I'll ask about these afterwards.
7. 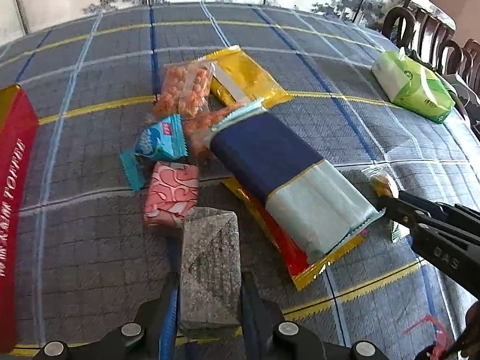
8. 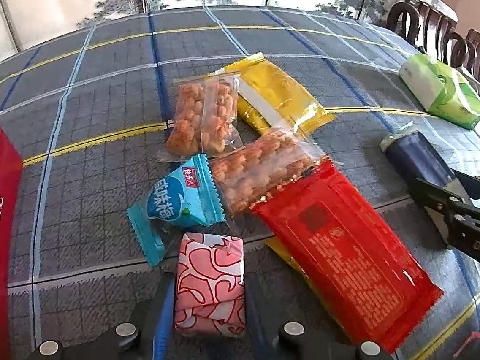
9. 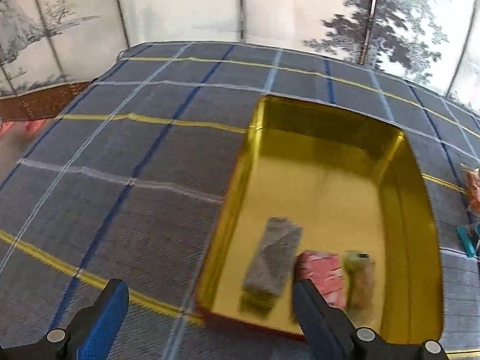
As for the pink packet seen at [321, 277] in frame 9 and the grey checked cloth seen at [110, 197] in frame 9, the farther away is the grey checked cloth.
